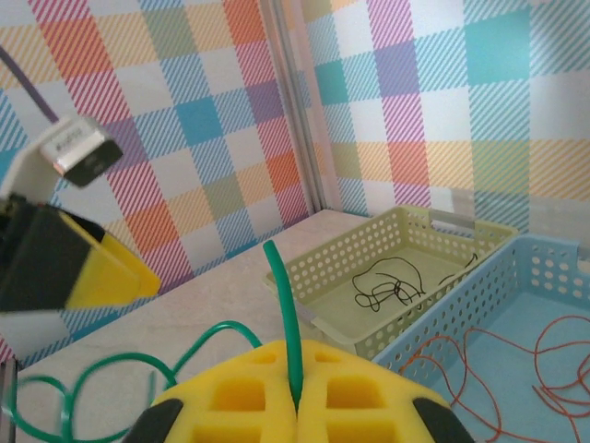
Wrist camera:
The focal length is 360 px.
(1) What's the depth of point [556, 406] in this frame, in centimetres? Tell me briefly.
Solution: Approximately 33 cm.
(2) What's the depth of point [57, 33] in this frame, in centimetres? Tell me briefly.
Solution: Approximately 60 cm.
(3) What's the depth of point [487, 306] in this frame, in centimetres? Tell me briefly.
Solution: Approximately 42 cm.
(4) What's the depth of point [312, 95] in this frame, in centimetres? Tell me briefly.
Solution: Approximately 85 cm.
(5) What's the depth of point [344, 264] in this frame, in centimetres? Tell me briefly.
Solution: Approximately 59 cm.
(6) What's the depth of point [361, 77] in this frame, in centimetres? Tell me briefly.
Solution: Approximately 72 cm.
(7) Range to point [147, 290], in centimetres? Tell me briefly.
Solution: 30 cm or so.
